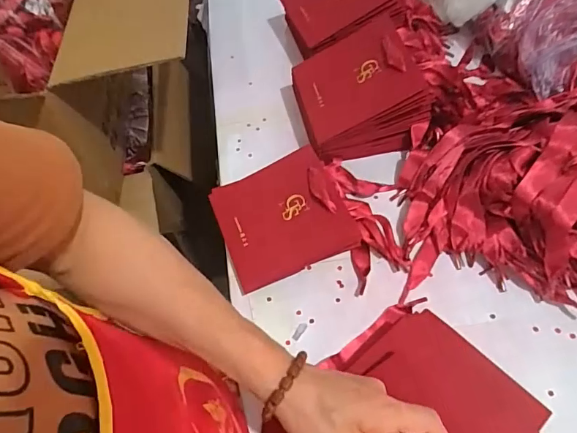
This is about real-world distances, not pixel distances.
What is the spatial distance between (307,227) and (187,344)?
0.702ft

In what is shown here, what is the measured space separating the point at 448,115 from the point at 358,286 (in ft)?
0.844

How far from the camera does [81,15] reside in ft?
2.230

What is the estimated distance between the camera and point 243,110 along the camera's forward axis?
64.9cm

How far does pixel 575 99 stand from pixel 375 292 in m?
0.327

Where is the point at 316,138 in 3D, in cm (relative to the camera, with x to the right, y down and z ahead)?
(3.4, -9.5, 54.3)

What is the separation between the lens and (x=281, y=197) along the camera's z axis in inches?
20.27

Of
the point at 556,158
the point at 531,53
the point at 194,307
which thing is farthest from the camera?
the point at 531,53

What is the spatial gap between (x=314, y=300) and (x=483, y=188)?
218 mm

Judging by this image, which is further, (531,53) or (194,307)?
(531,53)

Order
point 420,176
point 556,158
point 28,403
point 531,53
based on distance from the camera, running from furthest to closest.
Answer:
point 531,53 → point 420,176 → point 556,158 → point 28,403

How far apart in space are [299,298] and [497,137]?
0.293 m

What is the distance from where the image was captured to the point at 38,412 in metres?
0.145

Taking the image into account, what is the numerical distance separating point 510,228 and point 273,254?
0.824 feet

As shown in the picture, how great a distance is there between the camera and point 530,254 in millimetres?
455

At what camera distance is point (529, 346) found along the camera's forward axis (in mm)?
436

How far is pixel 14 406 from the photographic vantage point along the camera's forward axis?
14.1 cm

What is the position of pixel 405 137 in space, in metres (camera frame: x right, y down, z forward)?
(0.149, -0.101, 0.567)

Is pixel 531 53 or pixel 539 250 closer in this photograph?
pixel 539 250

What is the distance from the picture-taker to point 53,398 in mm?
152

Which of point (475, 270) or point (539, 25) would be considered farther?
point (539, 25)

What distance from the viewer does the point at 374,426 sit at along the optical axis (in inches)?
11.46

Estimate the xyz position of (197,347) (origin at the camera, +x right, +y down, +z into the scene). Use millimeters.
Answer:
(-64, 92, 312)
